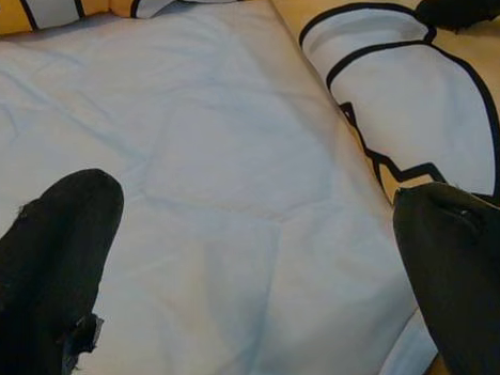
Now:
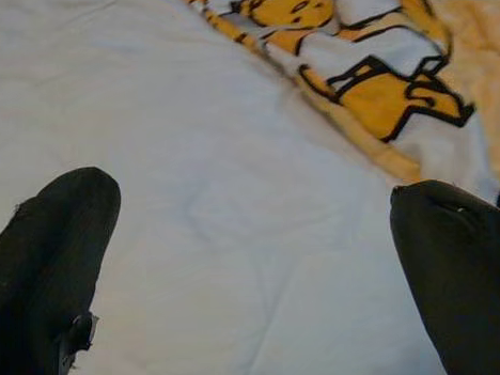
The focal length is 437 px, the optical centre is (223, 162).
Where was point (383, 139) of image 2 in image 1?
hidden
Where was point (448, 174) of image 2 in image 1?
[148, 267]
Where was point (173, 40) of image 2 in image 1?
out of view
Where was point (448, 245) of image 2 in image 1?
on the gripper
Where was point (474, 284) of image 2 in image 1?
on the gripper
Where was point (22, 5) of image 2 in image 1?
out of view
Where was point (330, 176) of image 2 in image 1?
hidden
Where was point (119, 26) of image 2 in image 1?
out of view
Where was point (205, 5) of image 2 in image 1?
out of view
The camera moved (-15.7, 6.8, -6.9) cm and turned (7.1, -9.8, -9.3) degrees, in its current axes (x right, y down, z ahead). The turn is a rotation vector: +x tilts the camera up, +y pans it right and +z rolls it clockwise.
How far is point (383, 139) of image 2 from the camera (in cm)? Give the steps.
In image 1: hidden, so can't triangulate
Depth ≈ 33.0 cm
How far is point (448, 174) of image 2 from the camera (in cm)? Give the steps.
In image 1: (148, 267)
Lens distortion: small
Corrected for the turn = (148, 267) rotated by (-7.1, 9.8, 9.3) degrees = (201, 316)
Disparity in x = 201 − 448 = -247 px
Pixels from centre = 201 − 223 = -22 px
Depth = (focal length × move right − pixels from centre × move ahead) / disparity = (437 × (-15.7) − (-22) × (-6.9)) / (-247) = (-6860.9 − 151.8) / (-247) = -7012.7 / (-247) = 28.4 cm
